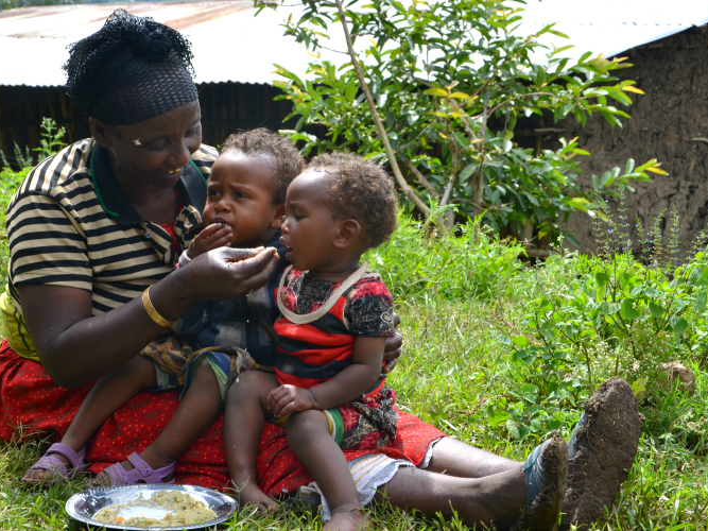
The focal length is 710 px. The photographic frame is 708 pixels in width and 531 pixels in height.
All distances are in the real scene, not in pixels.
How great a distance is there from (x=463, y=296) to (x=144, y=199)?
2.58 metres

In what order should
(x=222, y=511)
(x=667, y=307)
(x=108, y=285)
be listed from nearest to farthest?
(x=222, y=511)
(x=108, y=285)
(x=667, y=307)

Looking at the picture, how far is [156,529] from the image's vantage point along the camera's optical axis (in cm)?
178

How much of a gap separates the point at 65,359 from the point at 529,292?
2.75 m

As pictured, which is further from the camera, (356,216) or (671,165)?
(671,165)

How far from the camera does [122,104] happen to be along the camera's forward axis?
2146 mm

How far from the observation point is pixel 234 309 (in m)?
2.40

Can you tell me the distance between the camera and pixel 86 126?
9.37m

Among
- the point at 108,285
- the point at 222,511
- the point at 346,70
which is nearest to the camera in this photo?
the point at 222,511

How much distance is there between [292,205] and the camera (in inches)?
86.9

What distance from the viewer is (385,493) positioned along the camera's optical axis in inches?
80.6

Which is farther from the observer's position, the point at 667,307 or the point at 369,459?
the point at 667,307

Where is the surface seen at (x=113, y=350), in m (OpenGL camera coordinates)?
(-0.71, -0.25, -2.06)

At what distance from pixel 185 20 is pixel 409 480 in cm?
977

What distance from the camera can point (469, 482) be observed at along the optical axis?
1964mm

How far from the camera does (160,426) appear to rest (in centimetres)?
230

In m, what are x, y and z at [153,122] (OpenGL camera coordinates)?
(-0.62, 0.44, -2.16)

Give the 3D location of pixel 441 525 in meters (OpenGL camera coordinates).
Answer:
(0.24, -0.73, -1.98)

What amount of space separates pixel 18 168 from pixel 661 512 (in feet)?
33.7

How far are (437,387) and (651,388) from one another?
836mm

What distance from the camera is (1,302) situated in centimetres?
248

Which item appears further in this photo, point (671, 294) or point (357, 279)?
point (671, 294)

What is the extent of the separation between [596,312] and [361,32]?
355cm
